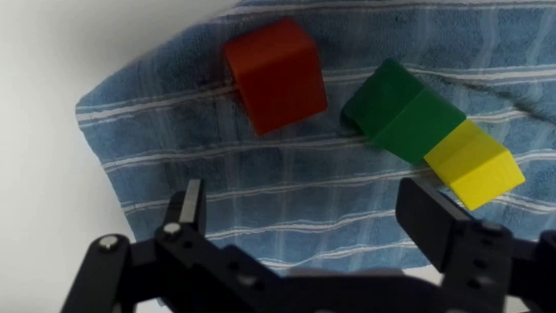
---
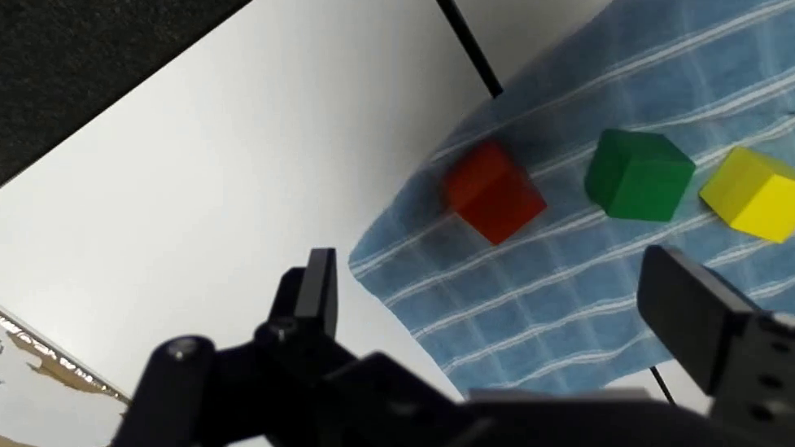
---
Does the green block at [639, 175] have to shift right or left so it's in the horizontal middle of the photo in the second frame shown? left
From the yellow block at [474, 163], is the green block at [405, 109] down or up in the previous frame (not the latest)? up
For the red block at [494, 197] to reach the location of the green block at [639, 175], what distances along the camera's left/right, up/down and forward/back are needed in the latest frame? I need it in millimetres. right: 102 mm; up: 16 mm; back: 5 mm
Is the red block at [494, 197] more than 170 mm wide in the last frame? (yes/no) no
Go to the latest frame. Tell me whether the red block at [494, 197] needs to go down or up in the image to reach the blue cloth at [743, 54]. up
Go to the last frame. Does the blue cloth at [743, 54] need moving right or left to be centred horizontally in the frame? left
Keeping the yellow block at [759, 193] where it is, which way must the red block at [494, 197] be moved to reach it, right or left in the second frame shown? right
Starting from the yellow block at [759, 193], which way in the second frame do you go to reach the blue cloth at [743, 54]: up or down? up
